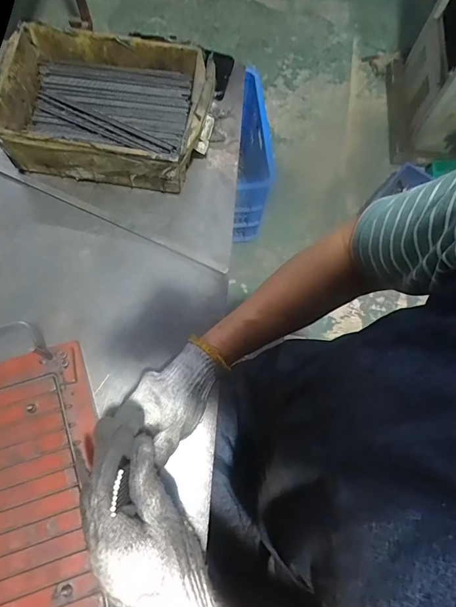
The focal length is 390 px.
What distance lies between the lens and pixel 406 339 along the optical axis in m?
0.27

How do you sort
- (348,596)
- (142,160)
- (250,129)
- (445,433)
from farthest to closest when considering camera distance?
(250,129) → (142,160) → (348,596) → (445,433)

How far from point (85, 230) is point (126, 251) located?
0.06 metres

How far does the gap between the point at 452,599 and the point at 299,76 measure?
1.68 meters

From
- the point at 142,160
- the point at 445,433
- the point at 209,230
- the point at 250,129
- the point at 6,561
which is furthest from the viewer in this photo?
the point at 250,129

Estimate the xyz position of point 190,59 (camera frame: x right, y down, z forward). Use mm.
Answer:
(-50, -315, 516)

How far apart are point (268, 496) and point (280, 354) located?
220mm

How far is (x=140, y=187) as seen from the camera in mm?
514

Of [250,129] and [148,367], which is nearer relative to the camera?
[148,367]

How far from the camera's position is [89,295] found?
0.46 metres

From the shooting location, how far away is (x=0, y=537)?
0.36 metres

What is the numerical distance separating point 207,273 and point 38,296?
0.679ft

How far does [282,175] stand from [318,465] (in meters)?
1.21

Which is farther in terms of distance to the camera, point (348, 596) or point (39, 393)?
point (39, 393)

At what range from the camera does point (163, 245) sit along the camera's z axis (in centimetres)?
49.3

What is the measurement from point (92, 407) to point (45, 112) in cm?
39.1

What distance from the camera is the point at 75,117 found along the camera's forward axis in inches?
19.99

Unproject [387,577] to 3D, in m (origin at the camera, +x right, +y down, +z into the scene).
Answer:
(0.095, 0.164, 0.227)

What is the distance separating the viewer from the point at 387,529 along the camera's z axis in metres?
0.24

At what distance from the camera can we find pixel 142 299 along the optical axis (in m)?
0.47

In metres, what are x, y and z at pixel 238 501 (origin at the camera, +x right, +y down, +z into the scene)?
(0.018, 0.330, 0.628)

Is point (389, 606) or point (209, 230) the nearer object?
point (389, 606)

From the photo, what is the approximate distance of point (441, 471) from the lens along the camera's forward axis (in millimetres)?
211
